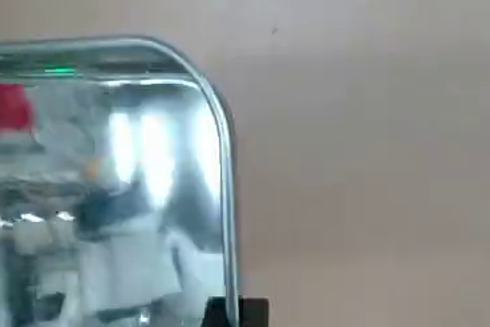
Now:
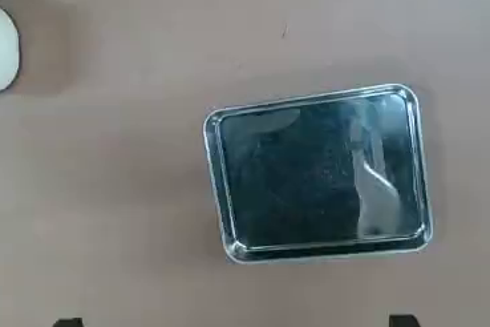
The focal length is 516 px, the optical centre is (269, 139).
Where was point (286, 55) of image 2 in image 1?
[279, 55]
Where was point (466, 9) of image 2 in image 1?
[457, 11]
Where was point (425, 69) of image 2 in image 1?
[421, 70]
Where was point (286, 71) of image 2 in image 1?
[279, 73]
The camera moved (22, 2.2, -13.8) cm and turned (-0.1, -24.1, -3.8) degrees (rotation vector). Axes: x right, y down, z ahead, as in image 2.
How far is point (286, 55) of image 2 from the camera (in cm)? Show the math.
Same point in image 1: (279, 55)
Lens distortion: small
Without the rotation = (279, 55) rotated by (0.1, 24.1, 3.8) degrees = (518, 54)
Disparity in x = 518 - 286 = 232 px
Pixels from centre = 518 - 269 = 249 px
Depth = (focal length · move right - pixels from centre · move ahead) / disparity = (516 · 22 - 249 · (-13.8)) / 232 = (11352 - (-3436.2)) / 232 = 14788.2 / 232 = 63.7 cm
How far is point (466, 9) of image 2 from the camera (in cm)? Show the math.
Same point in image 1: (457, 11)
Lens distortion: small
Without the rotation = (457, 11) rotated by (0.1, 24.1, 3.8) degrees = (782, -5)
Disparity in x = 782 - 466 = 316 px
Pixels from centre = 782 - 269 = 513 px
Depth = (focal length · move right - pixels from centre · move ahead) / disparity = (516 · 22 - 513 · (-13.8)) / 316 = (11352 - (-7079.4)) / 316 = 18431.4 / 316 = 58.3 cm
